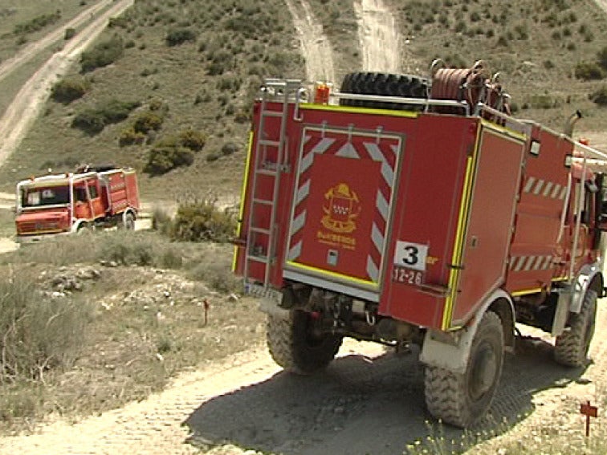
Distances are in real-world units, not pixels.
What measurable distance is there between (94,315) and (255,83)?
34777mm

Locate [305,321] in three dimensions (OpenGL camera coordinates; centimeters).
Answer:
(2, -104, -773)

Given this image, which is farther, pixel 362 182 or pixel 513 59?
pixel 513 59

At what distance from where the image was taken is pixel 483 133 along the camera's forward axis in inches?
226

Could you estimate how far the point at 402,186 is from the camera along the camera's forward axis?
5.95 m

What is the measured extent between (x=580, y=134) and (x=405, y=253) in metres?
30.6

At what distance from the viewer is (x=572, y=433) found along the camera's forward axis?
6.29 metres

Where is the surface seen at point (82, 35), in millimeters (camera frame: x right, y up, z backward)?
(-17919, 15582, -57731)

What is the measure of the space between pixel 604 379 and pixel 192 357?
5.18 metres

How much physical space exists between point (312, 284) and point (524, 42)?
4382cm

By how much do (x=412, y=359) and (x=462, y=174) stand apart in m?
3.77

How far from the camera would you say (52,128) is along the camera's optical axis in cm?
4215

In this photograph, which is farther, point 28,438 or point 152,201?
point 152,201

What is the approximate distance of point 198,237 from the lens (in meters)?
17.5

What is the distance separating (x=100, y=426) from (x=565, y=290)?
18.6 ft

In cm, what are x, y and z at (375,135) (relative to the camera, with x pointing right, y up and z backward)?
(63, 81, -609)

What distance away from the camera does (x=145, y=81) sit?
4546cm

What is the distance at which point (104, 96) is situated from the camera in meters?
44.4

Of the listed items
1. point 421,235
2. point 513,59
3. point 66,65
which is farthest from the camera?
point 66,65

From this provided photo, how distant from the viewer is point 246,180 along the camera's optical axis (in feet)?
22.6

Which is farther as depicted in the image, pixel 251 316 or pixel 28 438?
pixel 251 316

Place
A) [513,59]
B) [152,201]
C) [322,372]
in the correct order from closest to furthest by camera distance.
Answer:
[322,372]
[152,201]
[513,59]

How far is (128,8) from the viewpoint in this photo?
61548 millimetres
